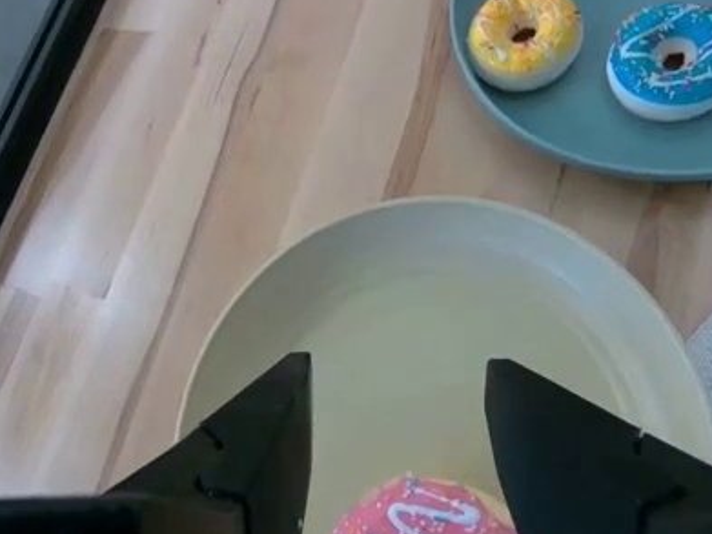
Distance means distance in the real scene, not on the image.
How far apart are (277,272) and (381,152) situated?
78mm

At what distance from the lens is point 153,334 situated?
287 millimetres

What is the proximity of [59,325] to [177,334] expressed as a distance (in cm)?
7.5

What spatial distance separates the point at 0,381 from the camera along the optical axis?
0.307 m

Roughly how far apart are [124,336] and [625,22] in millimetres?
273

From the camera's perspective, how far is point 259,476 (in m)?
0.064

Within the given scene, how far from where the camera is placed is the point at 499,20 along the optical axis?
25.9cm

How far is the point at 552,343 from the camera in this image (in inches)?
8.80

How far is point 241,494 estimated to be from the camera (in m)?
0.059

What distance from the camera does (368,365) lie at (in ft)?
0.802

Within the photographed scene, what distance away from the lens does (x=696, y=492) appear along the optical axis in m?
0.061

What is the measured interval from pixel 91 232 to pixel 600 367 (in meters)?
0.262

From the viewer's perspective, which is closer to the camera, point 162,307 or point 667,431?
point 667,431

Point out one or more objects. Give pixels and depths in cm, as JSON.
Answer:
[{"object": "cream plate", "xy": [366, 292], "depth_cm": 25.2}]

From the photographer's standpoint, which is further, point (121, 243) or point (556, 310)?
point (121, 243)

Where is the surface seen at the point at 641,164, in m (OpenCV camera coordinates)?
(0.109, -0.039, 0.226)

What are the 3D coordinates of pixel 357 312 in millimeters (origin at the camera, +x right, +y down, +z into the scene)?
(1, 19, 252)

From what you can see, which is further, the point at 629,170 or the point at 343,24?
the point at 343,24
